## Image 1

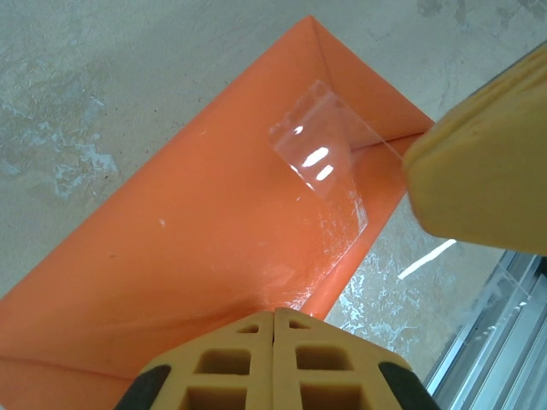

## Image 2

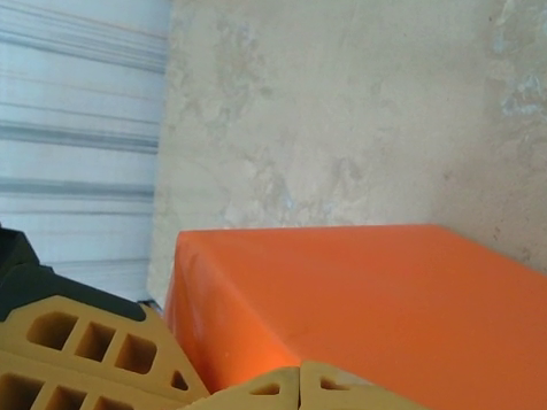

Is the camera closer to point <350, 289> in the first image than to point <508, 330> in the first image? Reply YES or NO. YES
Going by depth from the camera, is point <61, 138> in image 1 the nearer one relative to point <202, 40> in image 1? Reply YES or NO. YES
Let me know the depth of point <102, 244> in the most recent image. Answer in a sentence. The camera is separated from point <102, 244> in the most recent image by 68 cm.
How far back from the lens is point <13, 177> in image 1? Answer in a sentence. The camera is separated from point <13, 177> in image 1 by 21 cm.
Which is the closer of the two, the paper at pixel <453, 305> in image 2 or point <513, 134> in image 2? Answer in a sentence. Looking at the paper at pixel <453, 305> in image 2 and point <513, 134> in image 2, the camera sits closer to the paper at pixel <453, 305> in image 2.
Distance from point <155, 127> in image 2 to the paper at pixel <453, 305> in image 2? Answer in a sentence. The paper at pixel <453, 305> in image 2 and point <155, 127> in image 2 are 60 cm apart.
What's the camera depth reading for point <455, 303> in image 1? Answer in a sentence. The camera sees point <455, 303> in image 1 at a depth of 31 cm.
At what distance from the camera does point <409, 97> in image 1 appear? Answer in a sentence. From the lens, point <409, 97> in image 1 is about 33 cm away.
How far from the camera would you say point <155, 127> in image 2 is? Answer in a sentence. The camera's distance to point <155, 127> in image 2 comes out to 68 cm.
